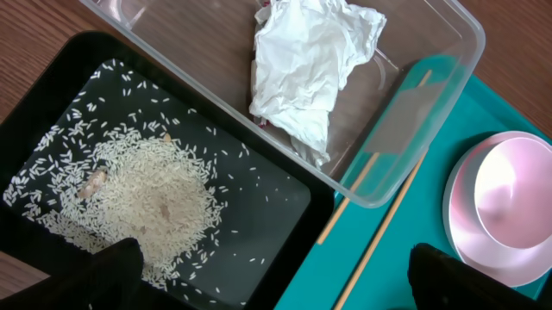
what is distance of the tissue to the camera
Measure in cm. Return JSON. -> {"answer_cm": 25.6}
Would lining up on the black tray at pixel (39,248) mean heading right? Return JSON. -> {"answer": false}
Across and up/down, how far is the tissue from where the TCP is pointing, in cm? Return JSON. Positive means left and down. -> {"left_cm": -3.6, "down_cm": -5.7}
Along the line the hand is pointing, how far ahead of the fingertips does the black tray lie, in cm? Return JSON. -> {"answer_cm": 10.8}
